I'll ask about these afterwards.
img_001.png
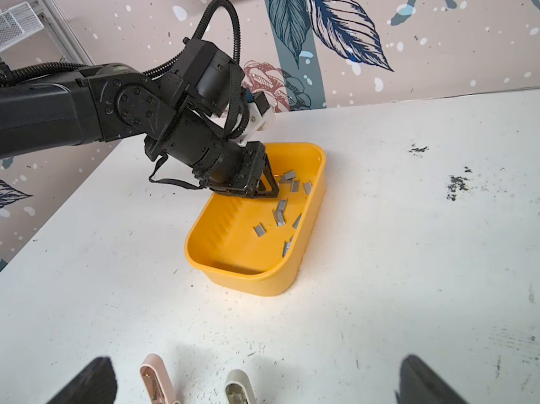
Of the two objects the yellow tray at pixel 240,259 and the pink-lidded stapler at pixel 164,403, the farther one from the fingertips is the yellow tray.
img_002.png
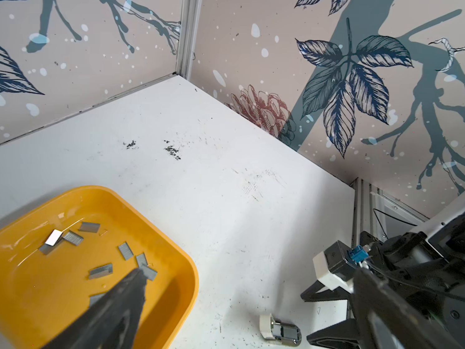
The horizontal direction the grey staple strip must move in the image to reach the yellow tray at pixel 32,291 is left.
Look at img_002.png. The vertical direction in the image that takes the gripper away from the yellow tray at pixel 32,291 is up.
